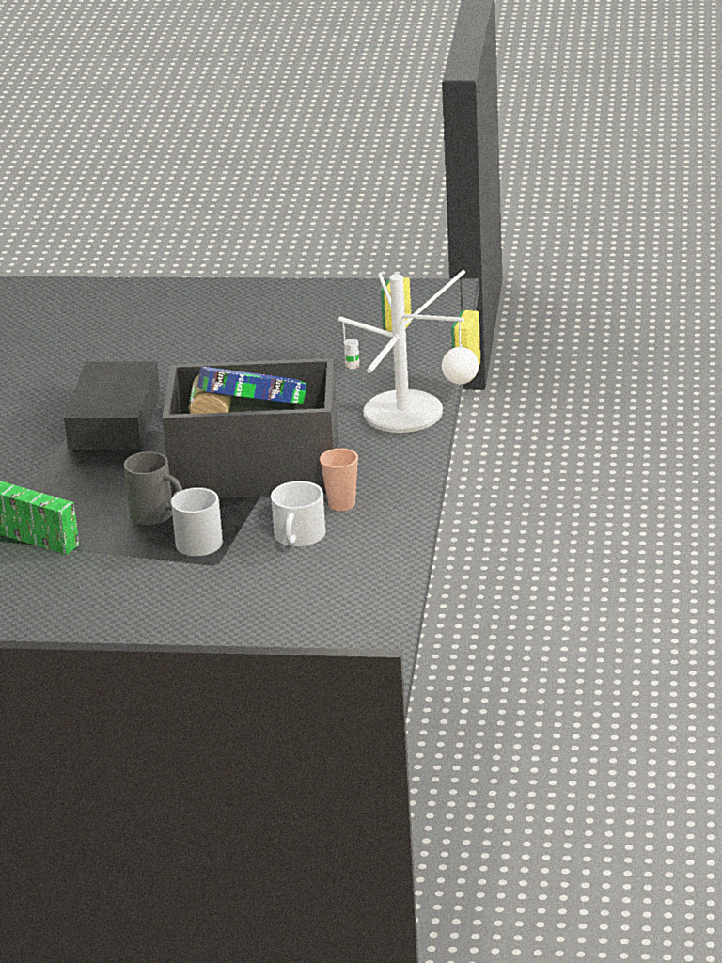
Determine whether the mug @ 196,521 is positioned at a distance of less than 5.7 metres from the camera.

yes

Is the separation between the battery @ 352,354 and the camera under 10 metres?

yes

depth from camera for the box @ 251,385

4.73 metres

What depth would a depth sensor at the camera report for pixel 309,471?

4.73 metres

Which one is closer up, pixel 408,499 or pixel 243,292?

pixel 408,499

